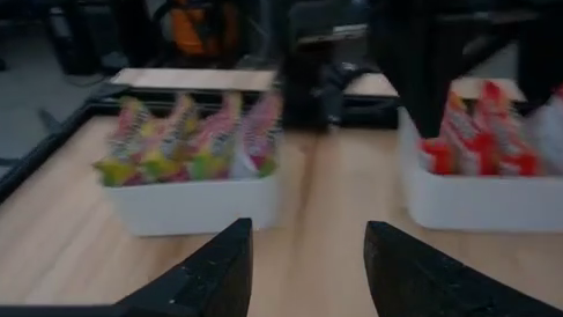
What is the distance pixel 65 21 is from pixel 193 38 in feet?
3.026

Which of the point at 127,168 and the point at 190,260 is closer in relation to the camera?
the point at 190,260

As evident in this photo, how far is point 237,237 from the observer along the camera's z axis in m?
0.090

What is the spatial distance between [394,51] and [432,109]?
1.90 inches

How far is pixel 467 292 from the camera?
0.209 ft

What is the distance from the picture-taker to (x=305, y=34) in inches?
10.17

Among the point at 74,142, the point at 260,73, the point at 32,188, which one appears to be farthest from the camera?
the point at 260,73

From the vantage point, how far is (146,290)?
0.064 m

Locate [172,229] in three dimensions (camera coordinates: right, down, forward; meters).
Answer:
(-0.123, 0.080, 0.419)

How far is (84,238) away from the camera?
42.7 cm

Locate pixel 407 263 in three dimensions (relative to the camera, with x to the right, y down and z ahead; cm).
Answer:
(2.6, 2.2, 7.7)

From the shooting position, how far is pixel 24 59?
3240 millimetres

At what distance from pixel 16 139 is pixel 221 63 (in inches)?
58.35

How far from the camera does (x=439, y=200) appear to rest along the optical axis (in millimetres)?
381

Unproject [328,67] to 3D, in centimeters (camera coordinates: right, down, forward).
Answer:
(7.3, -14.0, 58.7)

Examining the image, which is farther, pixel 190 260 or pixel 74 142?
pixel 74 142

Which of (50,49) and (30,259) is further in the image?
(50,49)

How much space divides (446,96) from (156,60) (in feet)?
10.200

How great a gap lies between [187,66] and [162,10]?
1.795ft

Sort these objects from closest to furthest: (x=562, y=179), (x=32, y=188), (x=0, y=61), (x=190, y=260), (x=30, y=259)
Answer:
1. (x=190, y=260)
2. (x=562, y=179)
3. (x=30, y=259)
4. (x=32, y=188)
5. (x=0, y=61)

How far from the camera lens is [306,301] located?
1.145ft

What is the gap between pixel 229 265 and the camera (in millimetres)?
73

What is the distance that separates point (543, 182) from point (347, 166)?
0.223 metres
